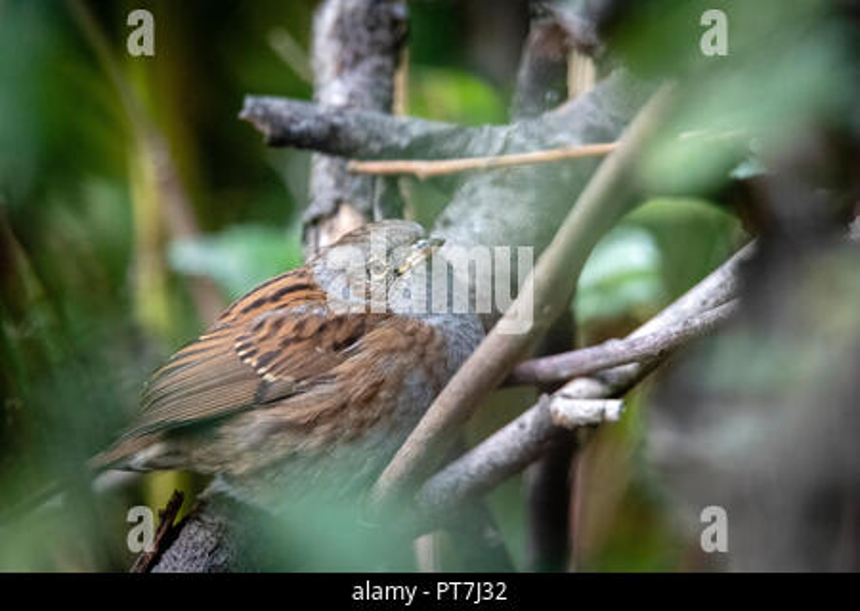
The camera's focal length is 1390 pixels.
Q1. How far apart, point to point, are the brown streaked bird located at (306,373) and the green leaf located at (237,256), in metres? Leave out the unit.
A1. 0.080

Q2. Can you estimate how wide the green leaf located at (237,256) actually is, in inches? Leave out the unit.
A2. 1.0

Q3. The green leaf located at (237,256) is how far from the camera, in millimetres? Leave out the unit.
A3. 520

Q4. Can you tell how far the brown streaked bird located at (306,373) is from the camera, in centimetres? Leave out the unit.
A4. 45.9

